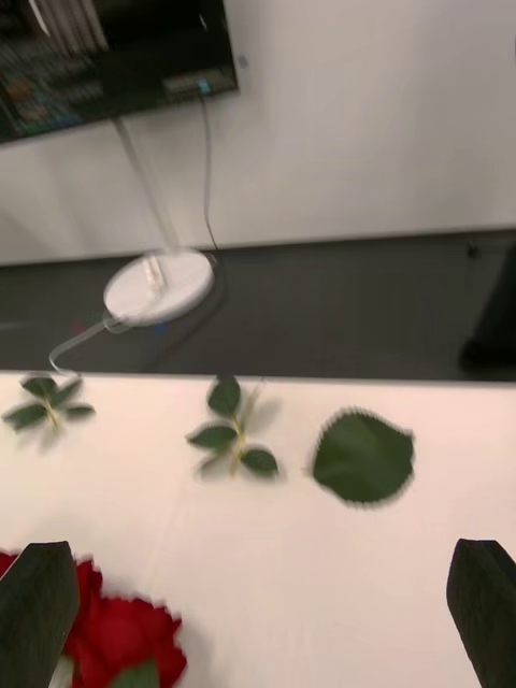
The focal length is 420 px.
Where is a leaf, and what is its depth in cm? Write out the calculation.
Location: (354, 457)
Opposite edges: (322, 438), (405, 481)
Size in pixels = √((405 − 322)² + (481 − 438)²) = 93 px
True size ≈ 8.4 cm
Distance = focal length × true size / size in pixels = 420 × 8.4 / 93 = 37.9 cm
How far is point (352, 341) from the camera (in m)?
1.590
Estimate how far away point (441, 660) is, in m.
0.292
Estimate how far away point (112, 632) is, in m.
0.291
